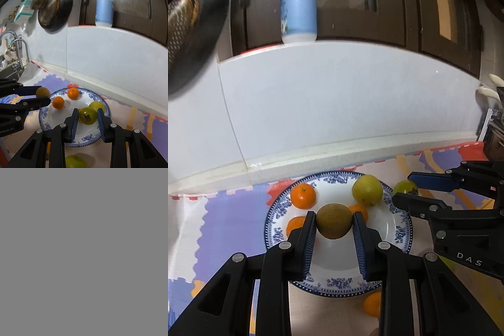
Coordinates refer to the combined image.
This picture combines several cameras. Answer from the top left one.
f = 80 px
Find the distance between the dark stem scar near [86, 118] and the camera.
10.7 centimeters or so.
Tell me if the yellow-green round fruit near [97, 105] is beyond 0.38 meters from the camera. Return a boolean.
False
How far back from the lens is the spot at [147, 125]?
About 18.2 centimeters from the camera.
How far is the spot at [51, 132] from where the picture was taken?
Roughly 6.8 centimeters.
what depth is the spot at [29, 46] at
46.6 centimeters, roughly.
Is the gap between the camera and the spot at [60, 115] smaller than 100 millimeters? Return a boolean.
False
